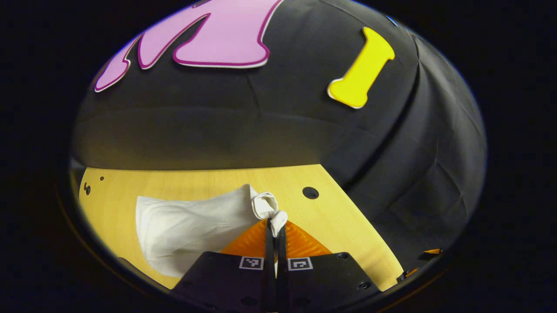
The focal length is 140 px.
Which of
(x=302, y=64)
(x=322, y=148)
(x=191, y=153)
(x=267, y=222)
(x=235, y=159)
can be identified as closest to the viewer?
(x=267, y=222)

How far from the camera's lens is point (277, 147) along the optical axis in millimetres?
341

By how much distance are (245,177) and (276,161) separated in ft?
0.337

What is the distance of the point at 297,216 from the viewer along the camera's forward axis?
324 mm

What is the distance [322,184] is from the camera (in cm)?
44.8

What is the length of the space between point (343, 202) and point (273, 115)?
372mm

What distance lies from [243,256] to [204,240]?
192 millimetres

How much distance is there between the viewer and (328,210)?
36.3cm

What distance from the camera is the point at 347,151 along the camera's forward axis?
0.476m

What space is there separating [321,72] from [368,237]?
48.6cm

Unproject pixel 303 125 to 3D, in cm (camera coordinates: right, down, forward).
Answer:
(5.7, -8.6, 30.4)

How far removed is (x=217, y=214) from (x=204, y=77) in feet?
0.875

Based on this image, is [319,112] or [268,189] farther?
[268,189]

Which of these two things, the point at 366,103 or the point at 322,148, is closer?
the point at 366,103

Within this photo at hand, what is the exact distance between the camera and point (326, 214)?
0.349 metres

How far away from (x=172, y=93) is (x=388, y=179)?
2.672 feet

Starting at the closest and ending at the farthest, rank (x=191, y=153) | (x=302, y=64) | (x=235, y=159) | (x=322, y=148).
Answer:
(x=302, y=64) → (x=191, y=153) → (x=235, y=159) → (x=322, y=148)

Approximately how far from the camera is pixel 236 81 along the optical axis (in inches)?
6.88

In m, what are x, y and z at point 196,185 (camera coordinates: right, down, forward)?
(-0.215, 0.080, 0.315)

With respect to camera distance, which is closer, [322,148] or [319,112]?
[319,112]

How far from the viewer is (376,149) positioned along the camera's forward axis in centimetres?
52.8

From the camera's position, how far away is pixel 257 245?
3.30 inches

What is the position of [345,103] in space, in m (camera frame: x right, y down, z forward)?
(0.163, -0.153, 0.284)
